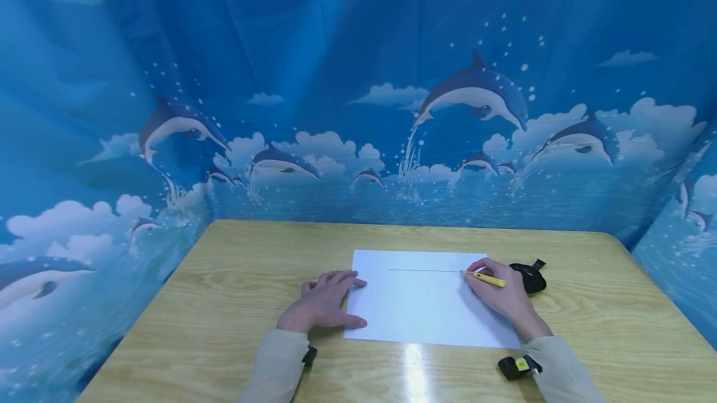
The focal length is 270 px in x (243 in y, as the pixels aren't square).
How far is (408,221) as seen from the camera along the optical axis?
664mm

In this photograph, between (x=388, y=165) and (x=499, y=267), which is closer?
(x=499, y=267)

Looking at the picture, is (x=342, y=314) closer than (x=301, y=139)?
Yes

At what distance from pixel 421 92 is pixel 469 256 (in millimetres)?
389

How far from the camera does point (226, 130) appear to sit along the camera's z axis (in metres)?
0.547

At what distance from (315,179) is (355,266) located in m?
0.231

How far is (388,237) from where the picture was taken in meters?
0.646

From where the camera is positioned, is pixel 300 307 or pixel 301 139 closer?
pixel 300 307

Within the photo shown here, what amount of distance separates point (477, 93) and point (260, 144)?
419mm

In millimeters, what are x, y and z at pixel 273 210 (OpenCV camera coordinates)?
(-220, 25, 684)

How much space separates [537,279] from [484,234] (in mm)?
151

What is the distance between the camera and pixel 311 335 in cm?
47.2

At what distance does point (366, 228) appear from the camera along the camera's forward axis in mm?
673

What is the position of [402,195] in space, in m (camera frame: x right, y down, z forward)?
(0.098, -0.017, 0.601)

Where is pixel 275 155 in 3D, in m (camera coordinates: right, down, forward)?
(-0.172, -0.106, 0.549)

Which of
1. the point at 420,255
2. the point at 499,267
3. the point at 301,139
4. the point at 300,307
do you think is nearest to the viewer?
the point at 300,307

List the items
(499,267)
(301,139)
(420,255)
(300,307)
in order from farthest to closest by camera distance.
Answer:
1. (420,255)
2. (301,139)
3. (499,267)
4. (300,307)

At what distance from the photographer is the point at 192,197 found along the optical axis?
60.0 centimetres

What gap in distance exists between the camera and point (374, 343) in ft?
1.505

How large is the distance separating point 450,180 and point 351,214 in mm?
251

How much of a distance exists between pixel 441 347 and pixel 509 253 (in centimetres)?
27.6

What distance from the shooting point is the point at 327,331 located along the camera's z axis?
47.6 cm

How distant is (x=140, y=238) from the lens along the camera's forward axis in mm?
517
